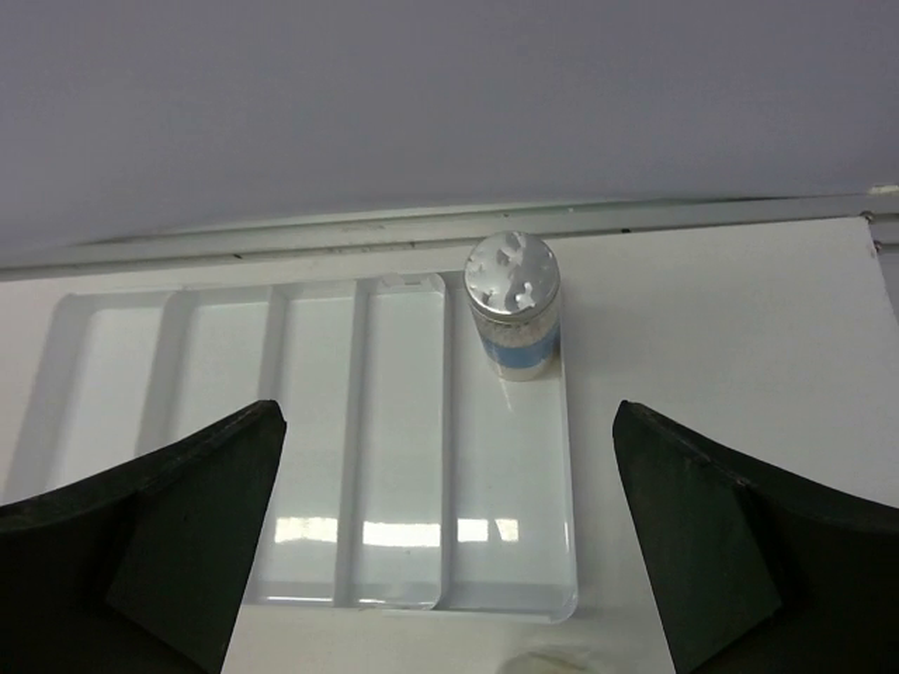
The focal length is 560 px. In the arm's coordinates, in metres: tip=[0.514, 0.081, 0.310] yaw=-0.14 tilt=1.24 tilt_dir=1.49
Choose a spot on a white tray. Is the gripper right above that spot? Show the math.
White tray: at (423, 494)
Going straight down, the gripper lands at: (511, 506)
Gap right in the image ≈ -0.069 m
Gap up in the image ≈ 0.009 m
Image right, in the arm's axes = (cos(yaw), sin(yaw)) = (cos(-0.14), sin(-0.14)) = (0.990, -0.140)
Image up, in the arm's axes = (-sin(yaw), cos(yaw)) = (0.140, 0.990)
Move = gap right × image right + gap up × image up = -0.069 × (0.990, -0.140) + 0.009 × (0.140, 0.990) = (-0.067, 0.019) m
Target = tip + move = (0.514, 0.081) + (-0.067, 0.019) = (0.447, 0.100) m
Length of the move = √((-0.067)² + 0.019²) = 0.070 m
Lined up (within 0.02 m)? 0.070 ≥ 0.02, so no
